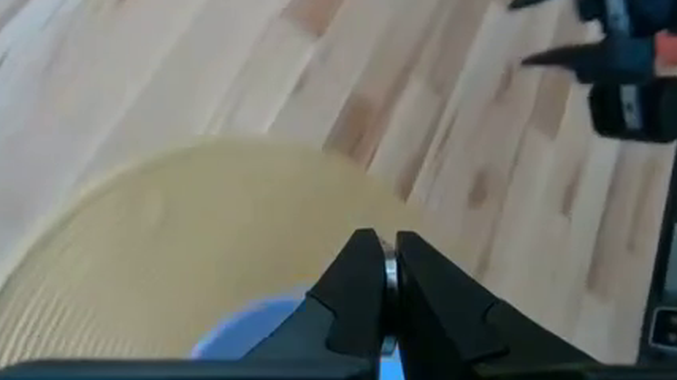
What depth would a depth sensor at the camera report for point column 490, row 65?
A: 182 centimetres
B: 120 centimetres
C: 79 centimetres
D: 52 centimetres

D

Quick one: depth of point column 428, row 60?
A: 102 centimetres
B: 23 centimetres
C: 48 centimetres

C

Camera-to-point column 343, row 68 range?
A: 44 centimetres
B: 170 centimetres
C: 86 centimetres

A

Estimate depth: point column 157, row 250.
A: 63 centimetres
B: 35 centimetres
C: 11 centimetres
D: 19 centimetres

B

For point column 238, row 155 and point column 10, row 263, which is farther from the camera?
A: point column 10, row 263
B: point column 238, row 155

B

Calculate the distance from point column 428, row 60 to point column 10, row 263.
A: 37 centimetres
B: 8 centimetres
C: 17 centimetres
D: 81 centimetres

A

